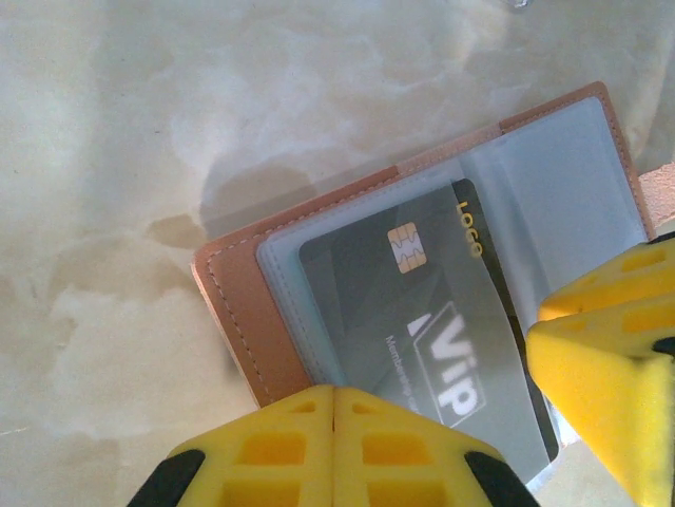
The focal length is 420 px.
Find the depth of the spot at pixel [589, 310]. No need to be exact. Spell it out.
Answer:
Eleven centimetres
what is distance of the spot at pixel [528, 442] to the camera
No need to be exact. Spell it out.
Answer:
Eleven centimetres
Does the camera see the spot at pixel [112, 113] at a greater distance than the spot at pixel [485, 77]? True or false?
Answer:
False
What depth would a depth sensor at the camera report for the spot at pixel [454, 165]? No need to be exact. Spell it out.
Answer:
Eleven centimetres
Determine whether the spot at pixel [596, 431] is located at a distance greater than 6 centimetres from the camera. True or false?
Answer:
True
